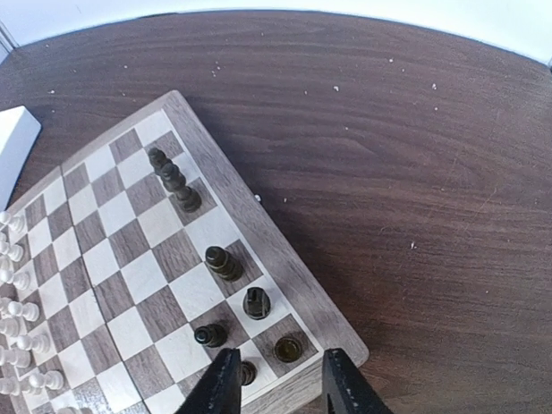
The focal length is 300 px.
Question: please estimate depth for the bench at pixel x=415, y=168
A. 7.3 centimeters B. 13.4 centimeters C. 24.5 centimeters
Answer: C. 24.5 centimeters

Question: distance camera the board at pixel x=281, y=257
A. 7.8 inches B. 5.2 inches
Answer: A. 7.8 inches

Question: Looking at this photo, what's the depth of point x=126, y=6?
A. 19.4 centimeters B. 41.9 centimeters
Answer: B. 41.9 centimeters

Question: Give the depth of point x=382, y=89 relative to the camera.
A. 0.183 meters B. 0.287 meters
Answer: B. 0.287 meters

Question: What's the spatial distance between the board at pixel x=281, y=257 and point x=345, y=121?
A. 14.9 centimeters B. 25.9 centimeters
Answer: A. 14.9 centimeters

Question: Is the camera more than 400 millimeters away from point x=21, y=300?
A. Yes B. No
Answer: B. No

